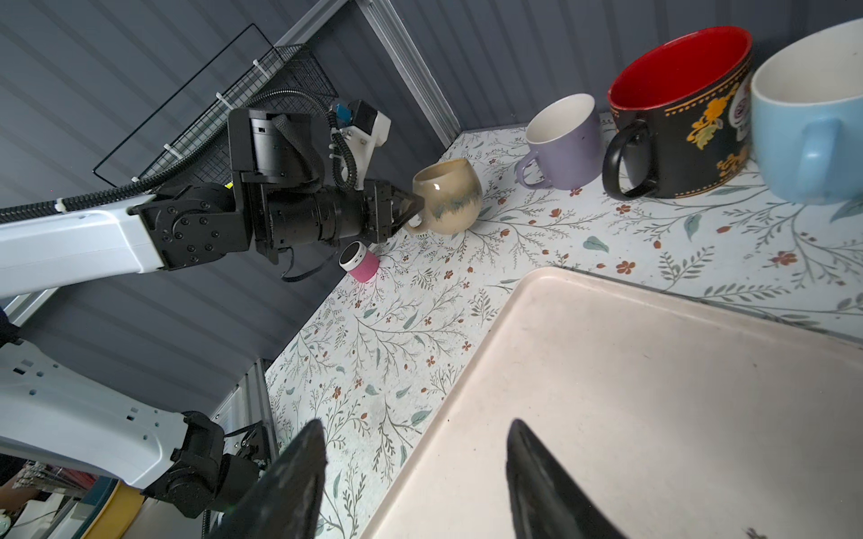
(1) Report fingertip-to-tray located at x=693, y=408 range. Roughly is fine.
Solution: 24 cm
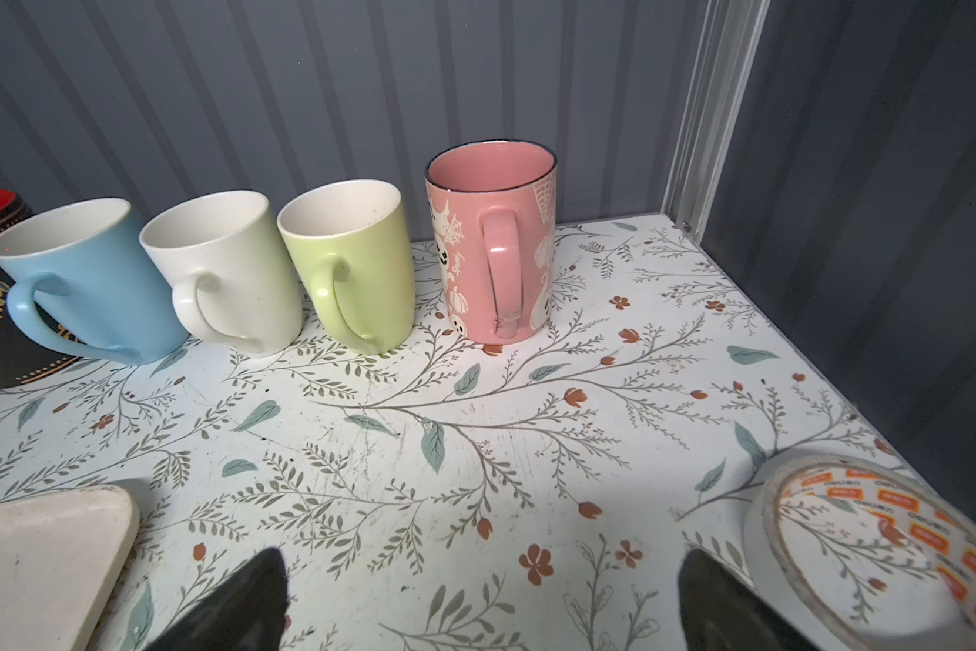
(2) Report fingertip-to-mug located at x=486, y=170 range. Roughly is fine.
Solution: 26 cm
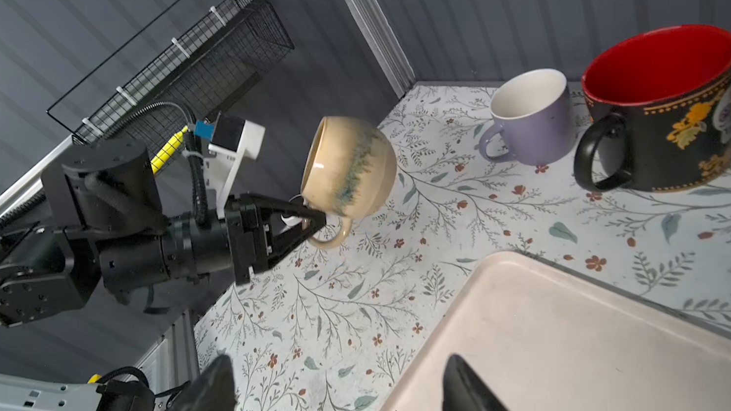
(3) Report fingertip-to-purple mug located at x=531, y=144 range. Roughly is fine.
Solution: 40 cm
